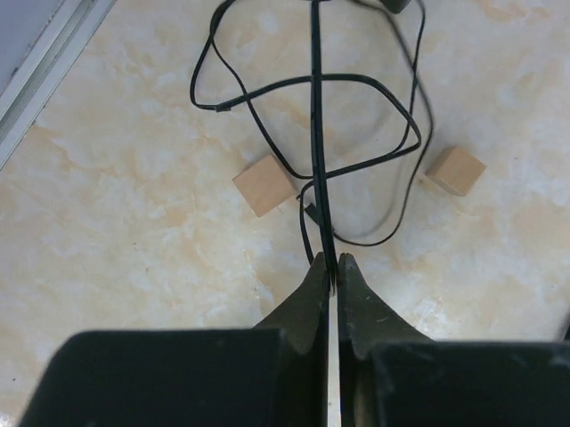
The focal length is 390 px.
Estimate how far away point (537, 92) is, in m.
0.275
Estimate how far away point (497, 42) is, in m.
0.270
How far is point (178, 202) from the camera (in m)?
0.271
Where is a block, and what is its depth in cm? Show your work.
Position in the image: (264, 185)
Edge pixels: (245, 200), (284, 172)
Apparent span = sqrt((284 - 245)^2 + (200 - 172)^2) = 48 px
Actual span: about 3.0 cm
Depth = focal length * actual span / apparent span = 390 * 3.0 / 48 = 24.4 cm
